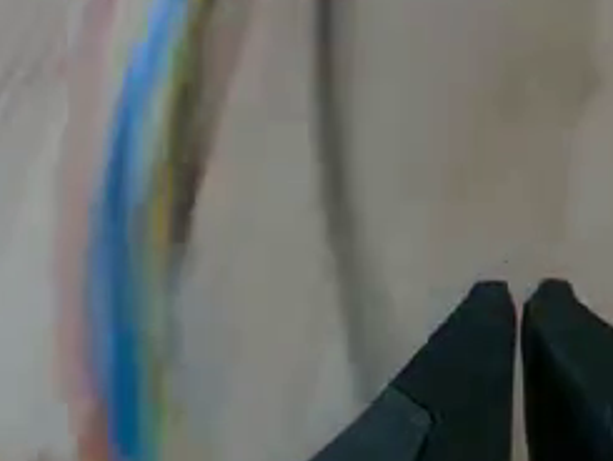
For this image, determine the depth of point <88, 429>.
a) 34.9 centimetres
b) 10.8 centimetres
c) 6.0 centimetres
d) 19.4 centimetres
d)
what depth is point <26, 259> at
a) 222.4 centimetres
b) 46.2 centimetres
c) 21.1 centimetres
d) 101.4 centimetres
c)
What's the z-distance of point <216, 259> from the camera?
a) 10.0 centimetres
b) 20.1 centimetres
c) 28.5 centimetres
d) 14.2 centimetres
b)
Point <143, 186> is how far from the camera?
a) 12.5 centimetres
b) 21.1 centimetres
b)
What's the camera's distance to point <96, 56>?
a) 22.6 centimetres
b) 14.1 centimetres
a)
